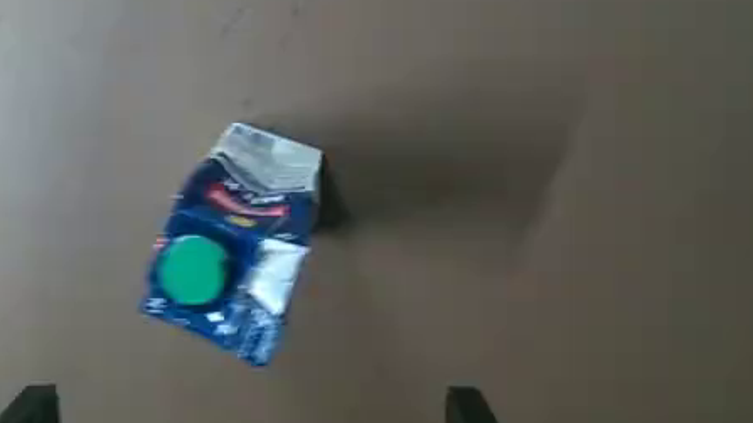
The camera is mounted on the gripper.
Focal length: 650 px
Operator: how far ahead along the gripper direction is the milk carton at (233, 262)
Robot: The milk carton at (233, 262) is 16.2 centimeters ahead.
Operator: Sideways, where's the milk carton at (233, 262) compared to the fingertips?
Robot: For the milk carton at (233, 262): 2.1 centimeters left.
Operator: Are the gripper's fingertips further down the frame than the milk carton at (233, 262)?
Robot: Yes.
